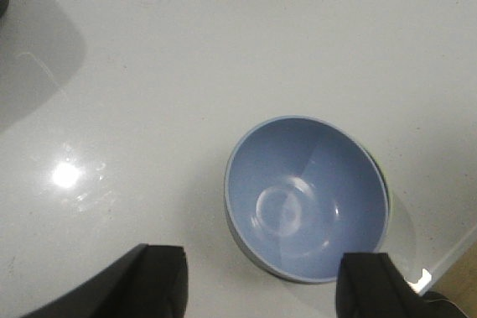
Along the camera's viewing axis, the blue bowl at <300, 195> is 368 millimeters out.
